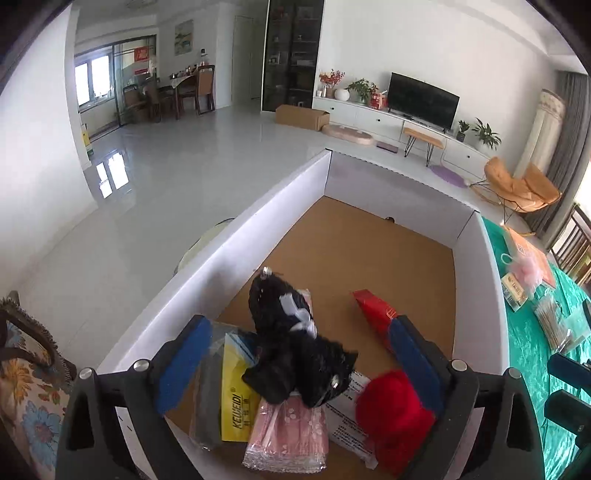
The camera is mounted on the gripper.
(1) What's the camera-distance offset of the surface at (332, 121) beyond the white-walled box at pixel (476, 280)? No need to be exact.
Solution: Around 234 cm deeper.
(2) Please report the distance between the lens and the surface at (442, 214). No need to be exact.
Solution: The camera is 35 cm from the surface at (442, 214).
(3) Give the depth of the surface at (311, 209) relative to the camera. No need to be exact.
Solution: Close to 41 cm.
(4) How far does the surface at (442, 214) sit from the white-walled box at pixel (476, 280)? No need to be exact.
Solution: About 15 cm.
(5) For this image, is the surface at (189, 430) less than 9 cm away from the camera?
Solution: no
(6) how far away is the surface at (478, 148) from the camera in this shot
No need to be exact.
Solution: Somewhere near 191 cm.
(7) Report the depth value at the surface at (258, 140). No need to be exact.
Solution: Around 223 cm.
